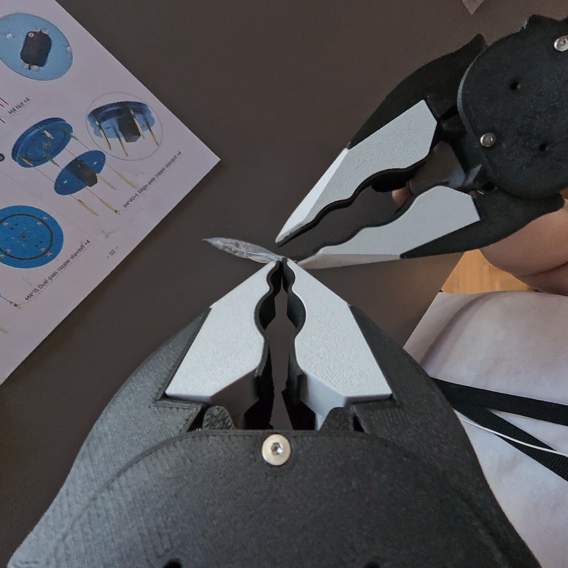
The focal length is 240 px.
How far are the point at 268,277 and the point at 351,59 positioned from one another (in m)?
0.241

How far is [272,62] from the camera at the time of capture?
199 millimetres

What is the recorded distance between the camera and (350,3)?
0.219m

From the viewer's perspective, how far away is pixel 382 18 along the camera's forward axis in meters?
0.229

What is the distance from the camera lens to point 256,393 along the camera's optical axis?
7.4 centimetres

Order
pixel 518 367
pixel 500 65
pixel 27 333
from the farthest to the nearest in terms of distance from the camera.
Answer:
pixel 518 367 → pixel 27 333 → pixel 500 65

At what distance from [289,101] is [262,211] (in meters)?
0.098

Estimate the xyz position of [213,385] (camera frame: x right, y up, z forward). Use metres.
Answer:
(-0.020, -0.029, 0.067)

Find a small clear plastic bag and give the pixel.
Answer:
(243, 247)

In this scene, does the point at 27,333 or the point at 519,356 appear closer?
the point at 27,333

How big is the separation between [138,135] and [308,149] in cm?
13.3

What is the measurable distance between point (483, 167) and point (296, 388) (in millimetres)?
136

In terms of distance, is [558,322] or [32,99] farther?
[558,322]

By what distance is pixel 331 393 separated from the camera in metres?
0.065

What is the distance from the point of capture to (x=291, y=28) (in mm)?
203

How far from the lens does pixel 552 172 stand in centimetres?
10.9

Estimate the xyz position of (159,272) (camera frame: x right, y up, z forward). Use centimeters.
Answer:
(-9.2, 0.9, 17.6)

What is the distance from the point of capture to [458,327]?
26.7 centimetres
